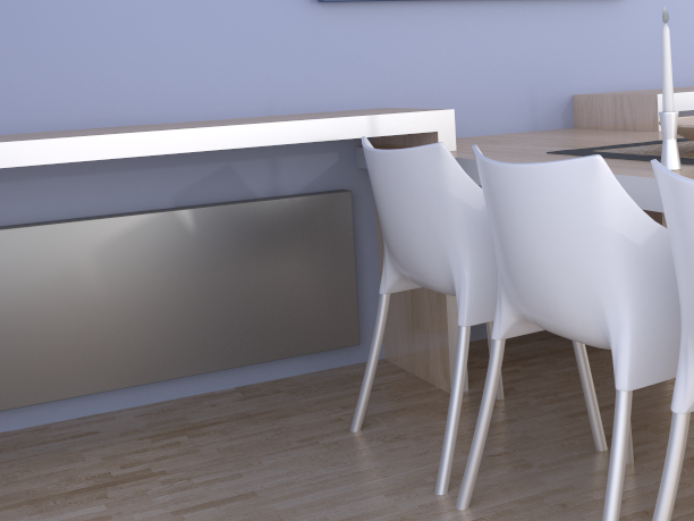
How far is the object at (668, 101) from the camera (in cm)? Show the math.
Edges: (663, 8), (672, 171)
Real size ≈ 34.7 cm
Apparent size = √((672 − 663)² + (171 − 8)²) = 163 px
Focal length ≈ 1010 px
Distance = focal length × real size / apparent size = 1010 × 34.7 / 163 = 215.0 cm
